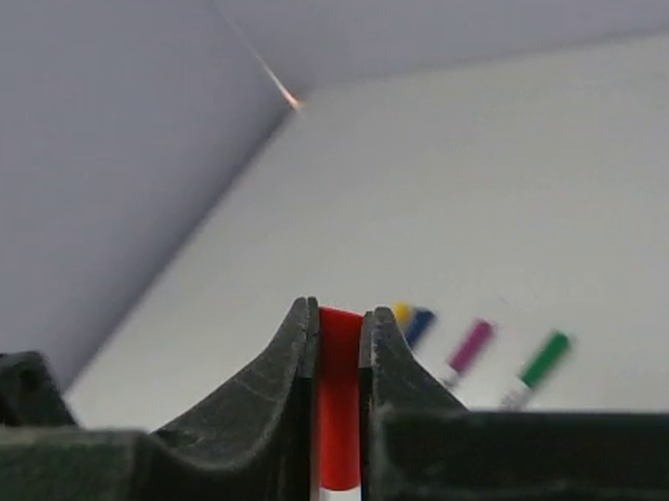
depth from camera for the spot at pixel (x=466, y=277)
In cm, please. Around 51 centimetres.
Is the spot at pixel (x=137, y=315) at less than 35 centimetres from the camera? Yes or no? No.
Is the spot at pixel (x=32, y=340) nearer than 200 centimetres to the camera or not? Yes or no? Yes.
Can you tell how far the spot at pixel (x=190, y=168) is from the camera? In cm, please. Around 88 centimetres.
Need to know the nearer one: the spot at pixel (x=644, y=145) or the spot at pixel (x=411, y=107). The spot at pixel (x=644, y=145).
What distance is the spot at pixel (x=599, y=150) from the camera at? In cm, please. Around 53 centimetres.
